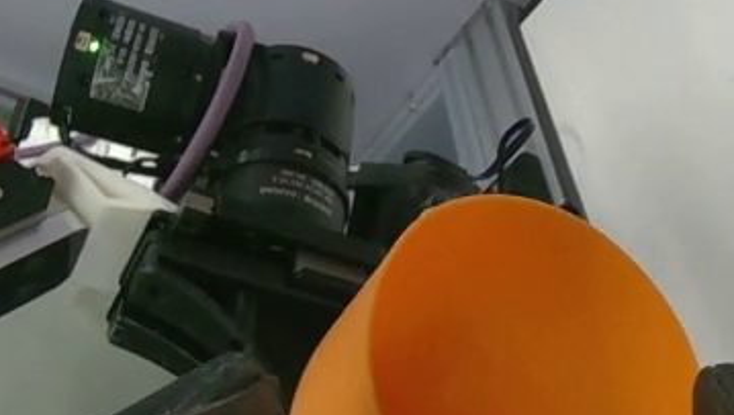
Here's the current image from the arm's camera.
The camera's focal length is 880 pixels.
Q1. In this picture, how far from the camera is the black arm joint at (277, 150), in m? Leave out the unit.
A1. 0.365

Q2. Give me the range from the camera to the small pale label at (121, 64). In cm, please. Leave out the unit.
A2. 37.1

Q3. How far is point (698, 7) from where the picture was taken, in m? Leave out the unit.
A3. 0.564

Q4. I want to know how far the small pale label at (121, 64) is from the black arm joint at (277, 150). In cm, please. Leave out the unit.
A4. 7.0

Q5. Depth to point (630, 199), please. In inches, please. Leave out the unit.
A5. 22.1

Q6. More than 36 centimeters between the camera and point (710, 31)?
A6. yep

